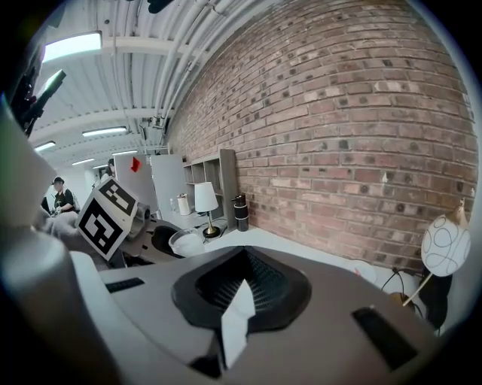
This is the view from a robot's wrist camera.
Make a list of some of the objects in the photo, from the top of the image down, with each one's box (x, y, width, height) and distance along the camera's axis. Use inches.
gray wooden shelf: [183, 149, 56, 80]; 39.8 in
white table lamp: [195, 182, 25, 56]; 27.9 in
white cylindrical container: [177, 194, 14, 21]; 45.7 in
black bottle: [232, 194, 17, 38]; 29.2 in
clear plastic container: [169, 228, 36, 29]; 6.6 in

